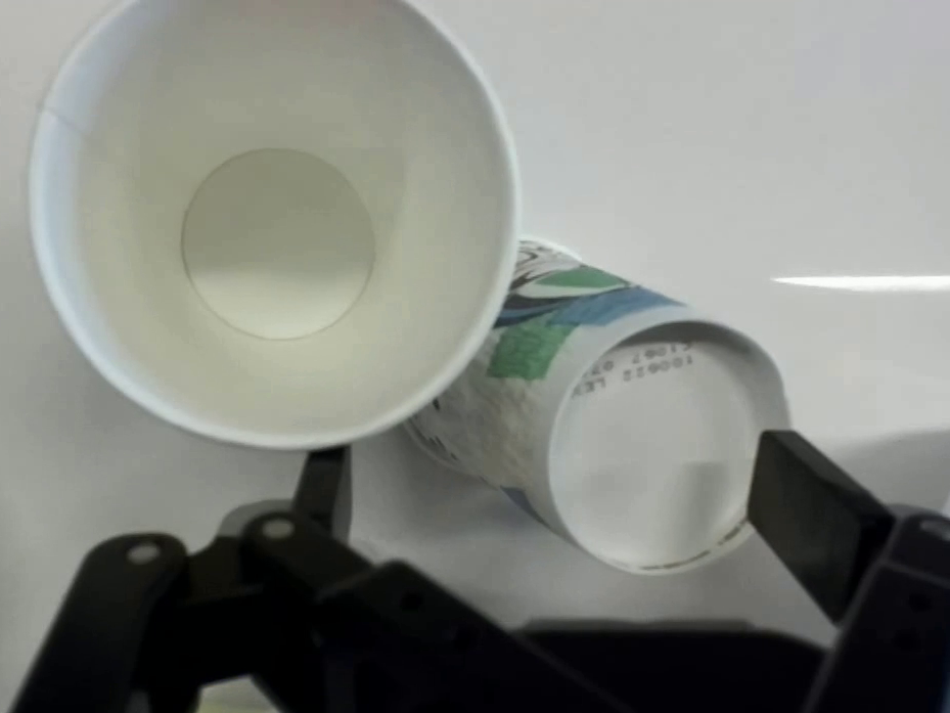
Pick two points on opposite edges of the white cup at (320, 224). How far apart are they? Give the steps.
Real size ~ 8.6 cm
Opposite edges: (32, 224), (515, 224)
Size in the image = 515 - 32 = 483 px
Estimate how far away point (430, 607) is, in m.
0.090
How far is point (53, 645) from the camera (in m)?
0.090
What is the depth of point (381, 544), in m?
0.285
